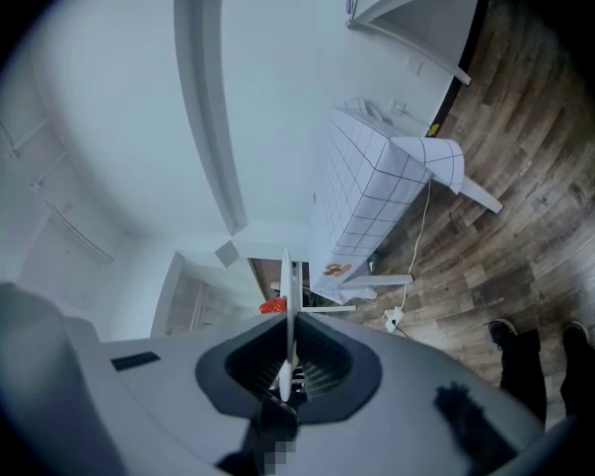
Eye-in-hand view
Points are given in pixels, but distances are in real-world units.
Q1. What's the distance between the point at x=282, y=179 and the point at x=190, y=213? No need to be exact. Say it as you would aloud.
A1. Eighty-six centimetres

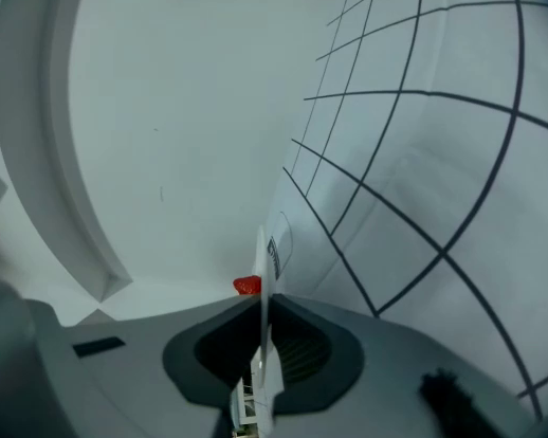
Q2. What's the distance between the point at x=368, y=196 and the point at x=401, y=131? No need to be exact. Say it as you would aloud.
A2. Four centimetres

